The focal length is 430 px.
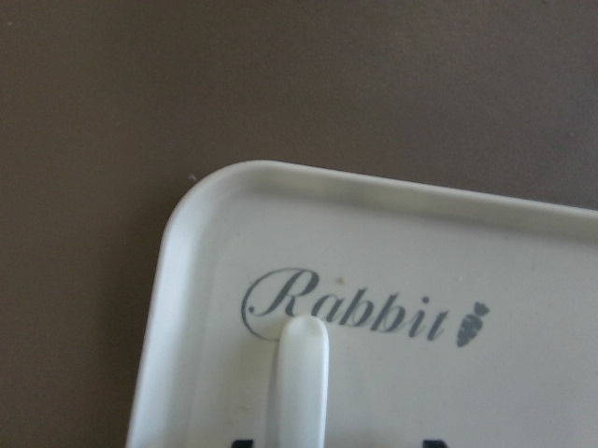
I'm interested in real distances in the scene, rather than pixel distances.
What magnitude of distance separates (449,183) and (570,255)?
0.048m

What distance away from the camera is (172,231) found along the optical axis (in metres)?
0.149

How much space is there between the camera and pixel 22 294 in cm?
16.5

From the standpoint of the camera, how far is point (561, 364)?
0.151 metres

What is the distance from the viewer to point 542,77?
158mm

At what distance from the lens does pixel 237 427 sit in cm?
15.6

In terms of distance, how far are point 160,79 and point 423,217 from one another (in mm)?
112

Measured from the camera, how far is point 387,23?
162mm

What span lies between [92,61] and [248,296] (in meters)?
0.109

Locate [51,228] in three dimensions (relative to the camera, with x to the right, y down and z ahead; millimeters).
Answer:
(-95, 2, 166)

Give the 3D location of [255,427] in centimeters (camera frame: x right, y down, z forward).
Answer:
(-1.6, 7.4, 15.5)

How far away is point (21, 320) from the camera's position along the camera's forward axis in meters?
0.165

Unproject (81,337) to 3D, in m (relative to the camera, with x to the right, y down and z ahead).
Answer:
(-0.083, 0.043, 0.163)

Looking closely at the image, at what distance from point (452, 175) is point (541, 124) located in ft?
0.122

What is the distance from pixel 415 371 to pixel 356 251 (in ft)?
0.154

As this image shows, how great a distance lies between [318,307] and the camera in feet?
0.512

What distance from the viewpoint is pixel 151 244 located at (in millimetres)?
163

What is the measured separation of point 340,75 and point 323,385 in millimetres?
113
